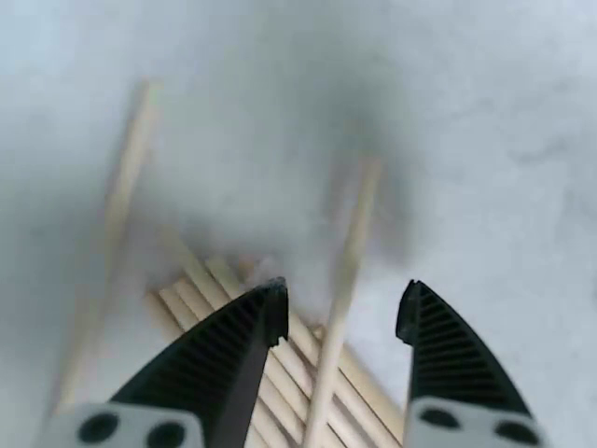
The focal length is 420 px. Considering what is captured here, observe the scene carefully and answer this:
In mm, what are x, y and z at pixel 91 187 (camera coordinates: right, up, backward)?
(-65, 11, -127)

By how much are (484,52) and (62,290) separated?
0.498 feet

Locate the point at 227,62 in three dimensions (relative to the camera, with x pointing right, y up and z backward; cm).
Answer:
(-2.4, 4.9, -12.7)

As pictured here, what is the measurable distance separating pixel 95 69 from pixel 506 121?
12.9 centimetres

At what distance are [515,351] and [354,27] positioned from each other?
4.80 inches

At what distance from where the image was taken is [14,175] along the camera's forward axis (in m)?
0.12

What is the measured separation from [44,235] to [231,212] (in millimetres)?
56

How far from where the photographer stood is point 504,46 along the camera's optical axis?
13.7cm

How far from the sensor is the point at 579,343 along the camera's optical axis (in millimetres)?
150

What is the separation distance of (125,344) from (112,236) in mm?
34

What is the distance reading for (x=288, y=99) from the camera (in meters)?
0.13

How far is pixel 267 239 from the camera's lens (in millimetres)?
135

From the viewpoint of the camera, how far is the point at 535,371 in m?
0.15

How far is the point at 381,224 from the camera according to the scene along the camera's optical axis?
139 millimetres

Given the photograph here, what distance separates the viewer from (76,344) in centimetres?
13.1

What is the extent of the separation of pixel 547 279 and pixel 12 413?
0.589 ft

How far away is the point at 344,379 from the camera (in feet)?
0.46

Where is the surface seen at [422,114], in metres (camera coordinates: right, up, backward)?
(0.037, 0.036, -0.136)
